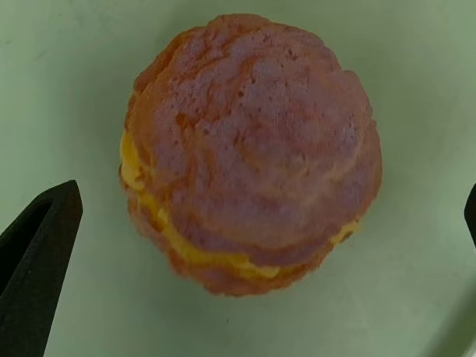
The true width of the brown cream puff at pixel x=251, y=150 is 6.7 cm.
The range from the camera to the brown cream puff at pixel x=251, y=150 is 11.1 cm.
